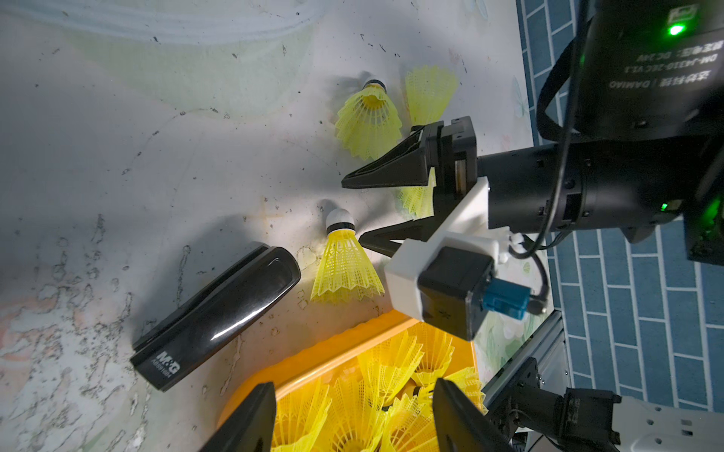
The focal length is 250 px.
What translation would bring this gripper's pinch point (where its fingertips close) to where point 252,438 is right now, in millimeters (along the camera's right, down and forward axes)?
(-29, 2, -24)

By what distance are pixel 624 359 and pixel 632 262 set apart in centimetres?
20.9

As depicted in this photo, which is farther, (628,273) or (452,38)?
(628,273)

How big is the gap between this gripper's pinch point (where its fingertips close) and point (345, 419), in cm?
16.5

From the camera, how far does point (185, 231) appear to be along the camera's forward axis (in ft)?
0.57

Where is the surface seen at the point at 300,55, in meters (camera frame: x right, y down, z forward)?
(-0.050, -0.161, 0.235)

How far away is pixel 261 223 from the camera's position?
20.5cm

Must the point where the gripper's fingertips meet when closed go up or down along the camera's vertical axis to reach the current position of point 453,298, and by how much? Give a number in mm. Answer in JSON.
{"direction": "up", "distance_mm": 26}

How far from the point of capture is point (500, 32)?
512mm

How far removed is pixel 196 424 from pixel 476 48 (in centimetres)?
60.8

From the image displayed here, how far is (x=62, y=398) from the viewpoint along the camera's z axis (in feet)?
0.45

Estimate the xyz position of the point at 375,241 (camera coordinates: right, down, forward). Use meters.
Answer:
(0.019, 0.001, 0.234)

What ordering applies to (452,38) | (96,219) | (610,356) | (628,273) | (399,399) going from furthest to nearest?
(610,356)
(628,273)
(452,38)
(399,399)
(96,219)

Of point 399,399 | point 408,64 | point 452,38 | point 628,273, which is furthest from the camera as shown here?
point 628,273

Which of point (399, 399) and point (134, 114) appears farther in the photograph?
point (399, 399)

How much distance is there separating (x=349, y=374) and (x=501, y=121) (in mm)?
510

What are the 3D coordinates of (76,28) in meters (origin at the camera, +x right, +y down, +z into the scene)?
(-0.162, -0.117, 0.148)

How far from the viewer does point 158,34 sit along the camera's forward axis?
6.74 inches

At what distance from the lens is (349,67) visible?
270 mm

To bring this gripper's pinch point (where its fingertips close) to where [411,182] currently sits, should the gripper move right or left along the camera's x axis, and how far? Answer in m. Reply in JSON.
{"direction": "right", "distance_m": 0.042}

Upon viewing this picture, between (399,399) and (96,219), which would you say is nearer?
(96,219)

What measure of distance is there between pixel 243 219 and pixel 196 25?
0.14 metres

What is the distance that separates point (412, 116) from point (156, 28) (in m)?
0.25

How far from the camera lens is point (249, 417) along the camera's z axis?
0.07 m

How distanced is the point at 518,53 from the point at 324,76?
555mm

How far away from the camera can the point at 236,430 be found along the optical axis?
2.64 inches

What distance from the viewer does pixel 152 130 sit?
0.17m
